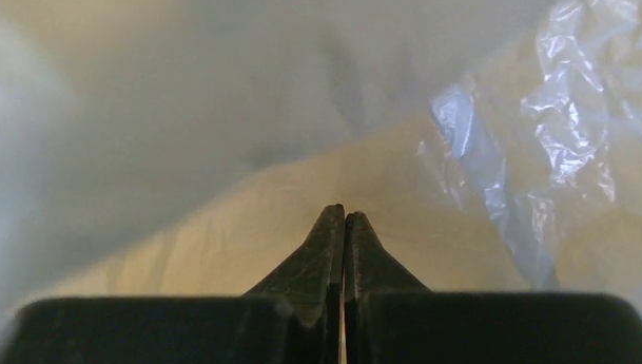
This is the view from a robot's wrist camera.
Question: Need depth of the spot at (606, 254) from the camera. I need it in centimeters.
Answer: 13.7

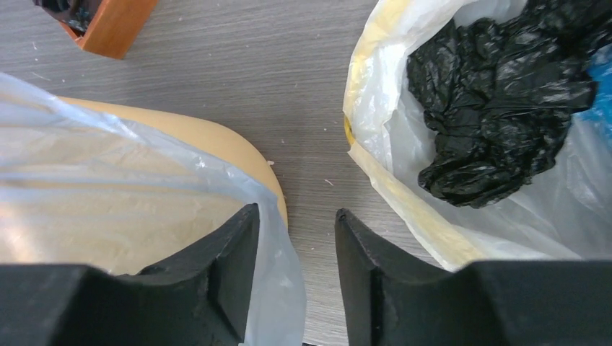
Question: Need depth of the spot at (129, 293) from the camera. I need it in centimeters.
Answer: 4.2

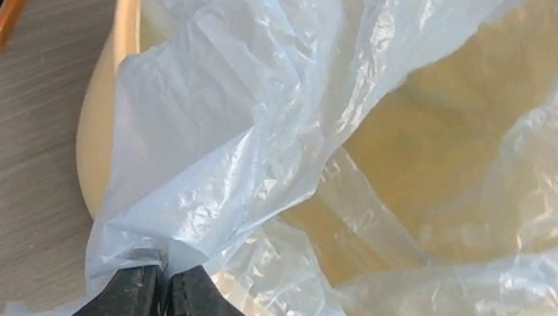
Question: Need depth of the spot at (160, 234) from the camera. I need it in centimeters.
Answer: 12.7

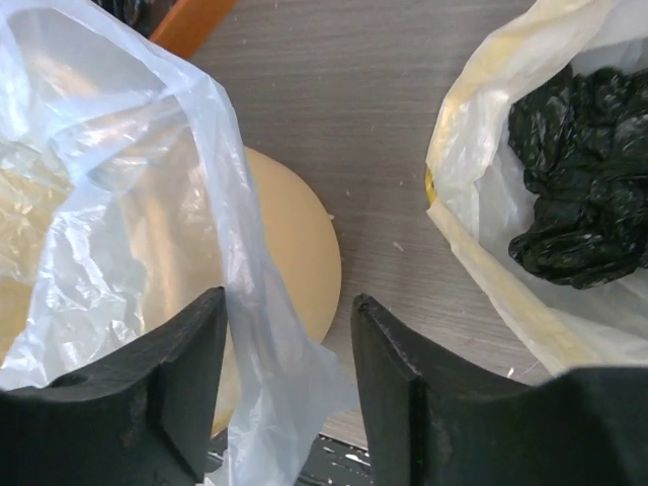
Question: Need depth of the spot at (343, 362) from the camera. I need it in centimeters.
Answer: 38.1

